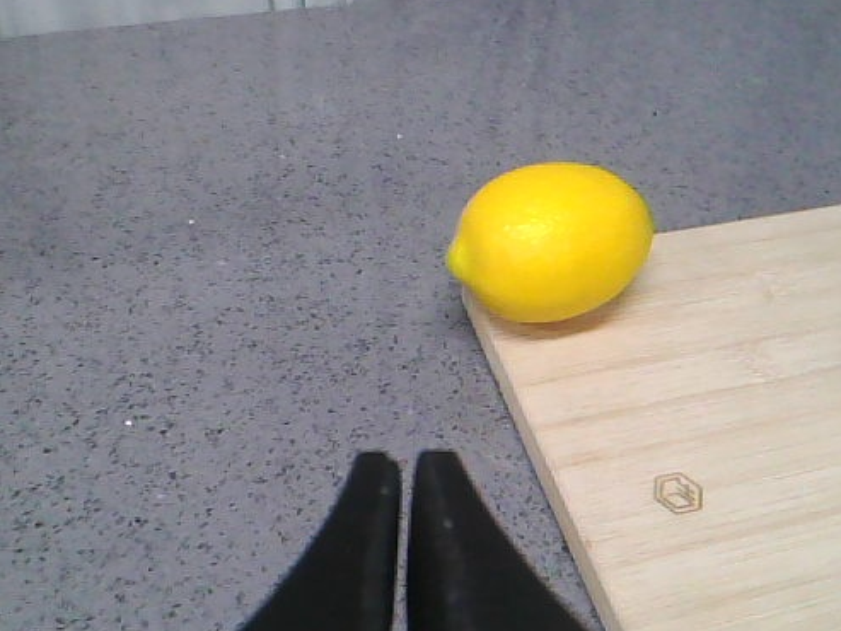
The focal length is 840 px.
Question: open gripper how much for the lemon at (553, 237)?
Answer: The lemon at (553, 237): about 76mm.

